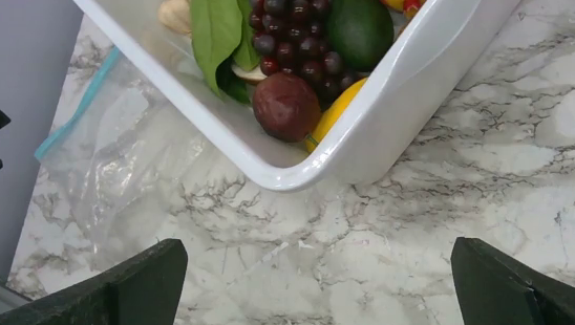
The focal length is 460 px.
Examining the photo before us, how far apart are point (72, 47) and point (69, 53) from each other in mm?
12

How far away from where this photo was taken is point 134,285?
0.375 ft

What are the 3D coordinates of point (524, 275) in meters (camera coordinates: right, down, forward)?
(0.056, 0.027, 0.101)

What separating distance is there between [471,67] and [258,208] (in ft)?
0.83

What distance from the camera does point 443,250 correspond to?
371 millimetres

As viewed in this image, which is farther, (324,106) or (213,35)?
(213,35)

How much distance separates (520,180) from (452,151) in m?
0.06

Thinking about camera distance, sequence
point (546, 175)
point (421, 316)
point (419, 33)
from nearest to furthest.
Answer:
point (419, 33)
point (546, 175)
point (421, 316)

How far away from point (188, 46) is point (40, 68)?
0.33 meters

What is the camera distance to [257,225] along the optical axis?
1.581 feet

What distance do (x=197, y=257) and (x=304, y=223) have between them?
143 millimetres

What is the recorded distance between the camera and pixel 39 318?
0.09m

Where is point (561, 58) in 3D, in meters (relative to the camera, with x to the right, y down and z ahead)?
(0.225, -0.086, 0.353)

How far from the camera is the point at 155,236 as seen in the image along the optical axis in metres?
0.56

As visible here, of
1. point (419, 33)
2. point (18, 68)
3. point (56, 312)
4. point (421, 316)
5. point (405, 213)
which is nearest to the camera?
point (56, 312)

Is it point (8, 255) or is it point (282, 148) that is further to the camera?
point (8, 255)

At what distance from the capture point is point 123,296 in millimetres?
108

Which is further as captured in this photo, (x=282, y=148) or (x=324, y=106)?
(x=324, y=106)

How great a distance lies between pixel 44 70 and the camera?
0.76 metres

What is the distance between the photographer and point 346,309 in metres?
0.41

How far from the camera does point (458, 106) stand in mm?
392

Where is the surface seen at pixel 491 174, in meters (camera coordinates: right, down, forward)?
(0.170, 0.010, 0.363)
